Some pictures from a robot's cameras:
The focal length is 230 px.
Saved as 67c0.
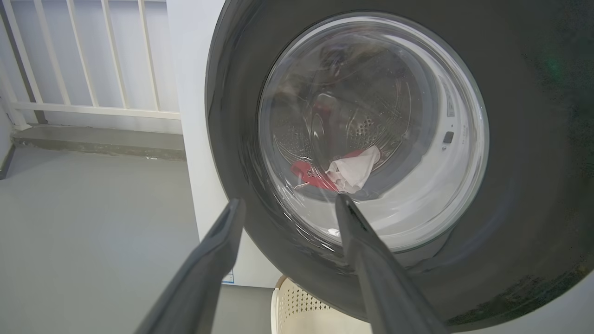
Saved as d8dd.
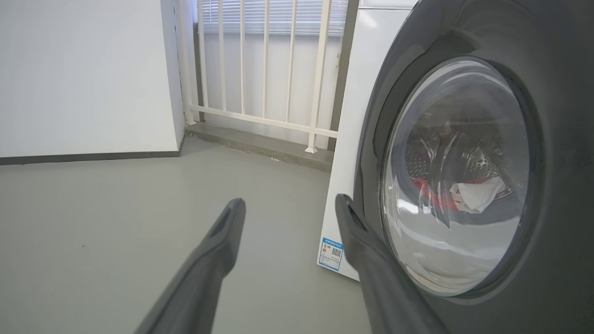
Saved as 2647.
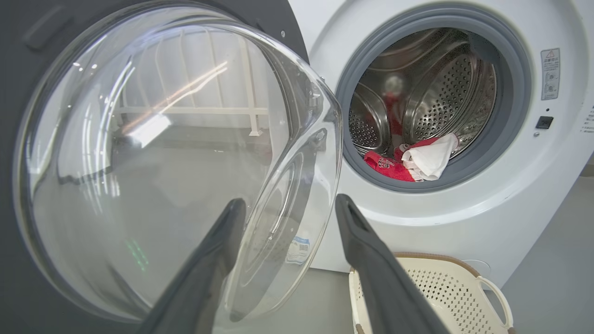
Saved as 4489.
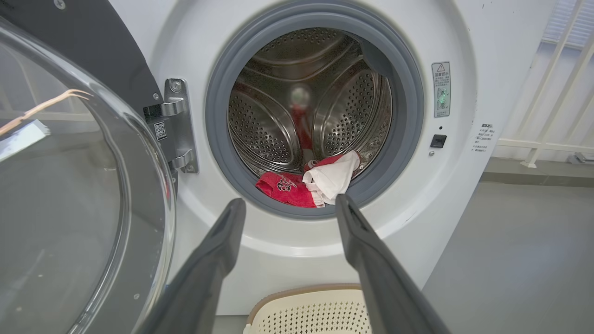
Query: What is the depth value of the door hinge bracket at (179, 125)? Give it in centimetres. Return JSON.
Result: {"value_cm": 30.4}
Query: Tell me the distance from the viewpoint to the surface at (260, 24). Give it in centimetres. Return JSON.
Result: {"value_cm": 26.3}
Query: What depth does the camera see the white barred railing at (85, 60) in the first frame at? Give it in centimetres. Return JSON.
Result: {"value_cm": 96.4}
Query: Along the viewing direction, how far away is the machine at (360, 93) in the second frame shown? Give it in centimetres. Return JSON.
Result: {"value_cm": 46.8}
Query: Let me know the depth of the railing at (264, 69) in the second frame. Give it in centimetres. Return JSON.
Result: {"value_cm": 125.2}
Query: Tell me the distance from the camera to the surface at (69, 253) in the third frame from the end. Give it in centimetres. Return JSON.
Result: {"value_cm": 66.4}
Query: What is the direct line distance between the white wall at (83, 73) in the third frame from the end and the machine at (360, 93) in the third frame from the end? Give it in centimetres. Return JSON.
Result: {"value_cm": 143.4}
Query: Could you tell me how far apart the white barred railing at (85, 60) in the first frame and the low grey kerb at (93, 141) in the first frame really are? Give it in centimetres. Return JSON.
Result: {"value_cm": 37.1}
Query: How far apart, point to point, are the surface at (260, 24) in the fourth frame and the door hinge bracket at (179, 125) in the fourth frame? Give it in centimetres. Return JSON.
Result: {"value_cm": 16.5}
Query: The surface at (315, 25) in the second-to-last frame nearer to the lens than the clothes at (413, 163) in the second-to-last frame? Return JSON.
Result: {"value": true}
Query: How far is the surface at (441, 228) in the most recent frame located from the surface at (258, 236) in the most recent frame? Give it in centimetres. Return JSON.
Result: {"value_cm": 33.5}
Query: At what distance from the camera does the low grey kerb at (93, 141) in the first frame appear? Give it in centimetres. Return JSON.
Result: {"value_cm": 108.0}
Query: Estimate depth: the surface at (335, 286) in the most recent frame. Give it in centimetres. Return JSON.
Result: {"value_cm": 45.3}
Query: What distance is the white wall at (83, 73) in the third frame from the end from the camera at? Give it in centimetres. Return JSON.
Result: {"value_cm": 114.1}
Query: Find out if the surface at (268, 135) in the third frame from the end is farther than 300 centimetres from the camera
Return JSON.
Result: {"value": false}
